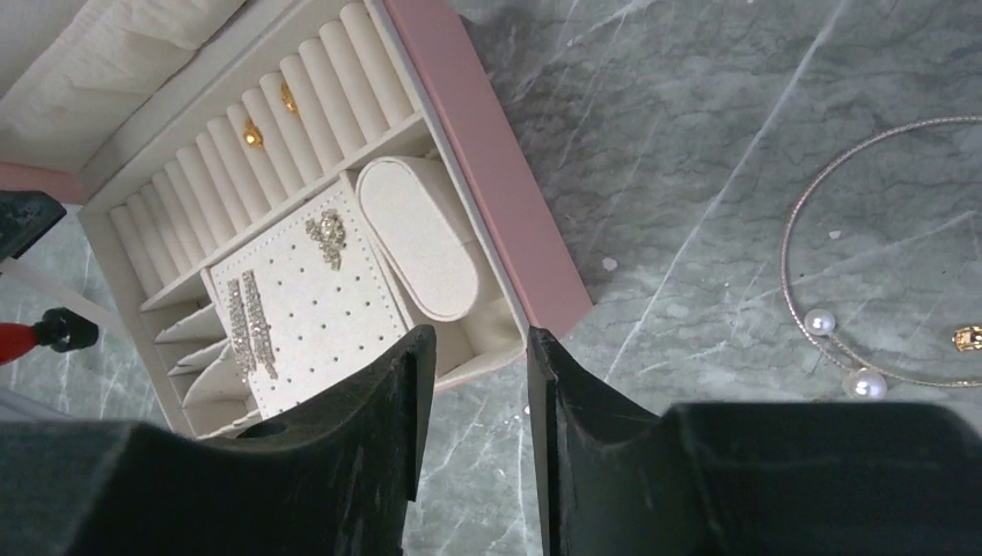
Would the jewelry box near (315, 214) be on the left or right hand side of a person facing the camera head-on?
right

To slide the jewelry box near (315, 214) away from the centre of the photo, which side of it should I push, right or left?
right

